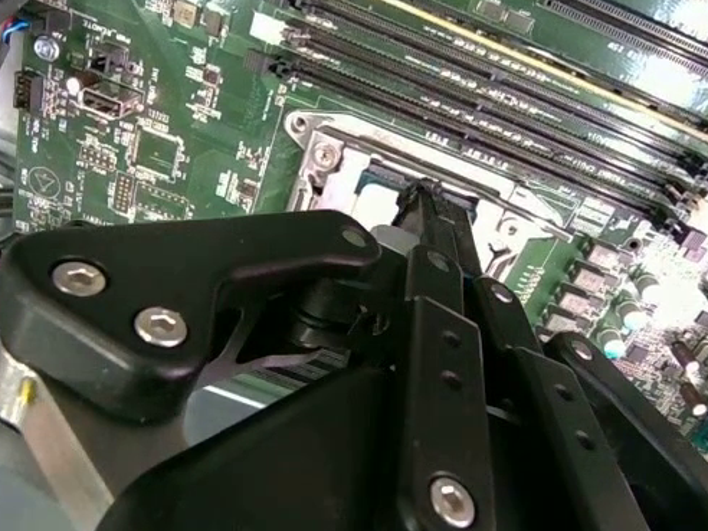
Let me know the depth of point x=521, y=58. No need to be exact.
approximately 0.18 m
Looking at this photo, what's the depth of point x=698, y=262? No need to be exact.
approximately 0.20 m
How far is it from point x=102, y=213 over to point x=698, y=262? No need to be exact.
approximately 0.23 m
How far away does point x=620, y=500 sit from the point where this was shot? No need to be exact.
approximately 0.07 m
